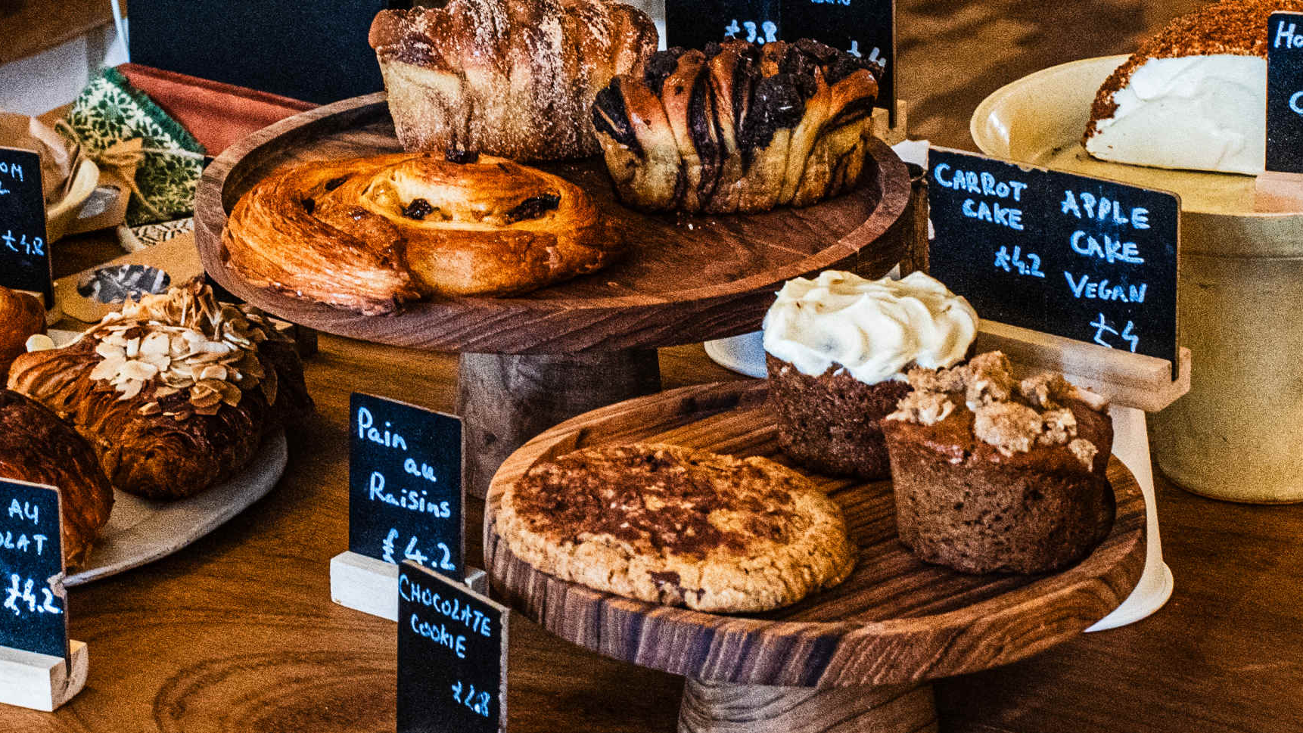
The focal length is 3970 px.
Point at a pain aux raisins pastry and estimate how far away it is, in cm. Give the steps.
Pixel: (415, 231)
Endpoints: (226, 234), (619, 228)
Span in the image = √((619 - 226)² + (234 - 228)²) = 393 px
Actual span ≈ 16.1 cm
Depth = focal length × actual span / span in the image = 3970 × 16.1 / 393 = 162.6 cm
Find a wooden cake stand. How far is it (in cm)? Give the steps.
Pixel: (569, 315)
Endpoints: (209, 274), (889, 268)
Span in the image = √((889 - 209)² + (274 - 268)²) = 680 px
Actual span ≈ 28.5 cm
Depth = focal length × actual span / span in the image = 3970 × 28.5 / 680 = 166.4 cm
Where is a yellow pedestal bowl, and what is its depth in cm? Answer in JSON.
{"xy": [1273, 277], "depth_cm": 169.0}
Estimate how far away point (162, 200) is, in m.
2.077
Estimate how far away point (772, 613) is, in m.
1.454
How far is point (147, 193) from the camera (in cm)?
208.2
